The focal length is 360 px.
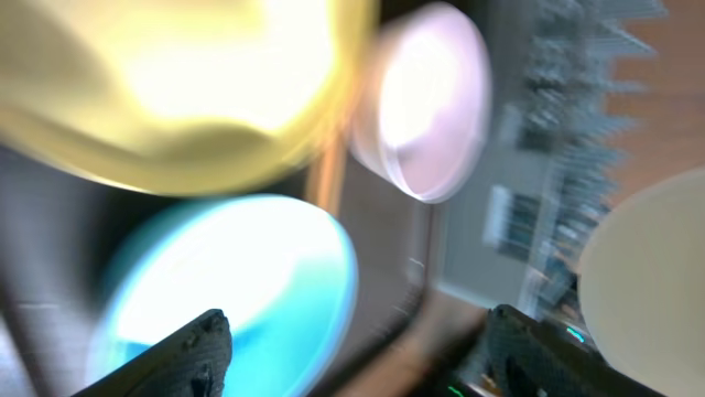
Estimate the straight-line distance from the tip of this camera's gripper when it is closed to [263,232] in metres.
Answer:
0.12

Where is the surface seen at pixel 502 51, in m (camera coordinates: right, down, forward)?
(0.124, -0.124, 0.298)

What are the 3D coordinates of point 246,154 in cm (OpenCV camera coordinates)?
(-5.6, -2.3, 18.4)

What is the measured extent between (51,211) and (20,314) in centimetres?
4.1

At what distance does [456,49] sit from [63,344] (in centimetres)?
27.1

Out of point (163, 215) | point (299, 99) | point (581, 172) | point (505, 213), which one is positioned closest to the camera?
point (163, 215)

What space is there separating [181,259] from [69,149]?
6.6 cm

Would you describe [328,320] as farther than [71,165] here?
Yes

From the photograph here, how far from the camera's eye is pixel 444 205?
1.168ft

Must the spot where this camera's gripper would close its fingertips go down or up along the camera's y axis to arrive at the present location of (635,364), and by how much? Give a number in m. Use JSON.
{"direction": "down", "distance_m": 0.030}

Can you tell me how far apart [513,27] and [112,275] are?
0.32 metres

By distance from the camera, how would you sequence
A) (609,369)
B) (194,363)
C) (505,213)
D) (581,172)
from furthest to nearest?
(581,172) > (505,213) > (194,363) > (609,369)

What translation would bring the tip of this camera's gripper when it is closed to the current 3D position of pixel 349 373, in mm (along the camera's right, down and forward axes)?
(-4, 117, 214)

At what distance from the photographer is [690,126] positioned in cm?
62.2

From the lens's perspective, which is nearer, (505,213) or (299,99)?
(299,99)

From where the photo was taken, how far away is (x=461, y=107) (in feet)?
0.90

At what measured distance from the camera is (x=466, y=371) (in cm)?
45.5

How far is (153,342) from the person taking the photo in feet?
0.55

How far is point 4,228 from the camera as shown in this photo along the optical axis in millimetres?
127

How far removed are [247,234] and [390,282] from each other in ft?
0.55

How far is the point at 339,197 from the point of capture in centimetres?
25.0

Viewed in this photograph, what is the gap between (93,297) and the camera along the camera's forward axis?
15.3cm

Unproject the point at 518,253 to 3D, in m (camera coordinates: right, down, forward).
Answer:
(0.146, 0.048, 0.319)

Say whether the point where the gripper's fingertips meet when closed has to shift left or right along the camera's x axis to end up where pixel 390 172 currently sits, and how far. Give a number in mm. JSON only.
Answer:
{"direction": "right", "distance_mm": 22}

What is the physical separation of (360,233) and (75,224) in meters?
0.18

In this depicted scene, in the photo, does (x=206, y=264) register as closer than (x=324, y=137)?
Yes

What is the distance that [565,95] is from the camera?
0.931 feet
